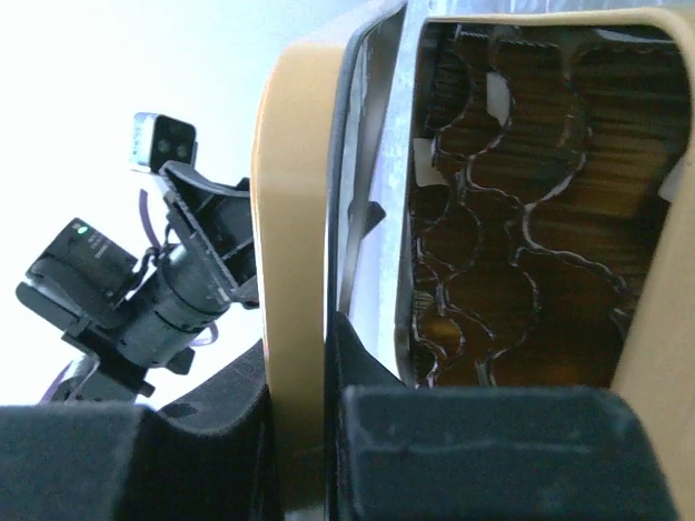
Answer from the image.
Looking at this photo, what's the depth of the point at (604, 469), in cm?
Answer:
Somewhere near 3.2 cm.
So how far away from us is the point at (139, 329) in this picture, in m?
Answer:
Its depth is about 0.341 m.
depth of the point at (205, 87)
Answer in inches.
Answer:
Around 27.4 in.
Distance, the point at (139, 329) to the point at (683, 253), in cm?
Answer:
My estimate is 33.9 cm.
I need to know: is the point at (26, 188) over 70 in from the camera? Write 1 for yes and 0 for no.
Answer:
0
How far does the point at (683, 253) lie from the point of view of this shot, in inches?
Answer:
Estimated at 2.7 in.
